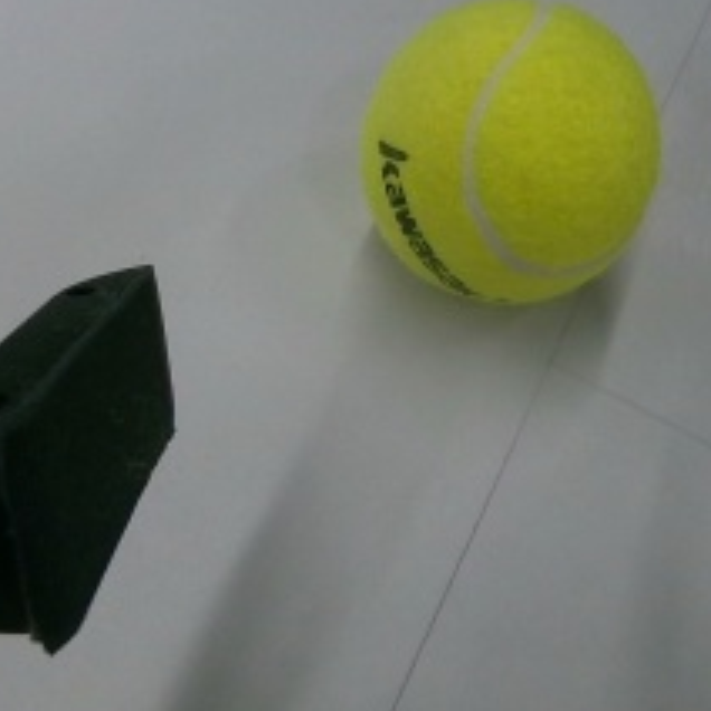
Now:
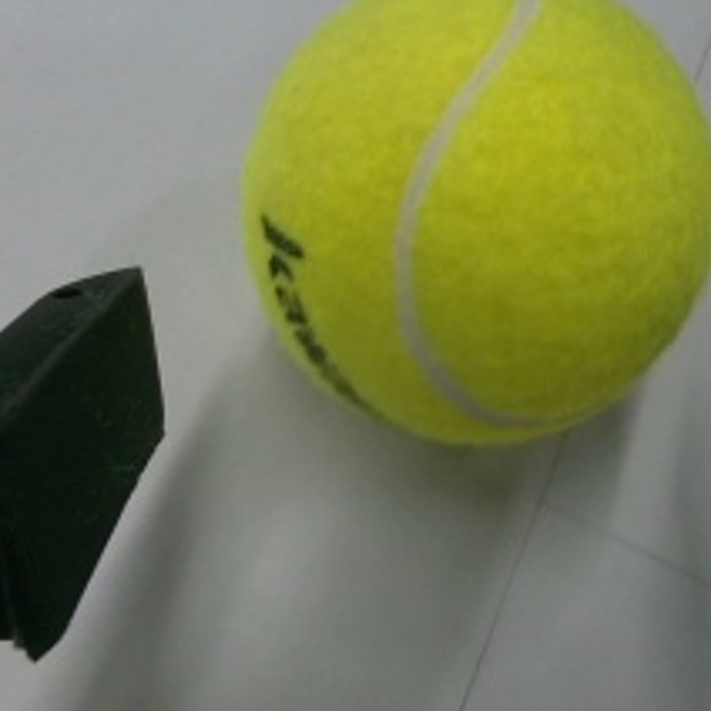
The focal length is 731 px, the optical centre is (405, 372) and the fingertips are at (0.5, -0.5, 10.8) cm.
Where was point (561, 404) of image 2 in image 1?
[562, 252]
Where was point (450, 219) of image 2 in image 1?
[496, 127]
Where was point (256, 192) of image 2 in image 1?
[376, 127]
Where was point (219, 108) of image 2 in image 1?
[324, 108]
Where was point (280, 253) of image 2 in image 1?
[391, 160]
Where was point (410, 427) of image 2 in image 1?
[464, 272]
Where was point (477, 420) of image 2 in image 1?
[509, 263]
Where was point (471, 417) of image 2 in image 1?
[505, 261]
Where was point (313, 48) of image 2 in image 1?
[413, 43]
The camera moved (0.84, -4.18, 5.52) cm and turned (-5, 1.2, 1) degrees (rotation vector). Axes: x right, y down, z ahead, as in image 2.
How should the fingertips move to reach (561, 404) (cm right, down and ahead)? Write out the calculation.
In image 1: (562, 252)
Lens distortion: small
Corrected for the turn = (562, 252) rotated by (5, -1.2, -1) degrees = (546, 183)
Disparity in y = 183 − 404 = -221 px
Pixels from centre = 183 − 372 = -189 px
Depth = (focal length × move down − pixels from centre × move ahead) ÷ disparity = (731 × (-4.18) − (-189) × 5.52) ÷ (-221) = (-3055.58 − (-1043.28)) ÷ (-221) = -2012.3 ÷ (-221) = 9.1 cm
Right of the camera = (x − centre x) × depth ÷ focal length = (561 − 405) × 9.1 ÷ 731 = 1.9 cm
Down from the camera = (y − centre y) × depth ÷ focal length = (404 − 372) × 9.1 ÷ 731 = 0.4 cm
Offset = (right, down, depth) − fingertips = (1.9, 0.4, 9.1) − (0.5, -0.5, 10.8) = (1.4, 0.9, -1.7) cm
Between the fingers? yes
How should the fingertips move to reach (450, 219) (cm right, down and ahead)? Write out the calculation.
In image 1: (496, 127)
Lens distortion: small
Corrected for the turn = (496, 127) rotated by (5, -1.2, -1) degrees = (478, 53)
Disparity in y = 53 − 219 = -166 px
Pixels from centre = 53 − 372 = -319 px
Depth = (focal length × move down − pixels from centre × move ahead) ÷ disparity = (731 × (-4.18) − (-319) × 5.52) ÷ (-166) = (-3055.58 − (-1760.88)) ÷ (-166) = -1294.7 ÷ (-166) = 7.8 cm
Right of the camera = (x − centre x) × depth ÷ focal length = (450 − 405) × 7.8 ÷ 731 = 0.5 cm
Down from the camera = (y − centre y) × depth ÷ focal length = (219 − 372) × 7.8 ÷ 731 = -1.6 cm
Offset = (right, down, depth) − fingertips = (0.5, -1.6, 7.8) − (0.5, -0.5, 10.8) = (0.0, -1.1, -3.0) cm
Between the fingers? no
